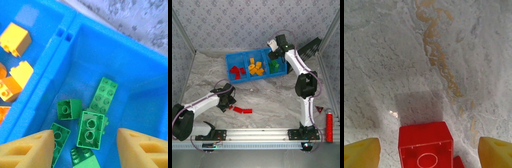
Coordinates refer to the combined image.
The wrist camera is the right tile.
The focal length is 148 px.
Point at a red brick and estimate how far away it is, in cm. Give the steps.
Position in the image: (425, 148)
Edges: (398, 150), (453, 150)
Apparent size = 453 − 398 = 55 px
Physical size ≈ 3.2 cm
Distance from the camera = focal length × physical size / apparent size = 148 × 3.2 / 55 = 8.6 cm
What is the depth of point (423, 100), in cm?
9.9
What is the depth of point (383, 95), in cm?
9.4
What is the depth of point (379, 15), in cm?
7.8
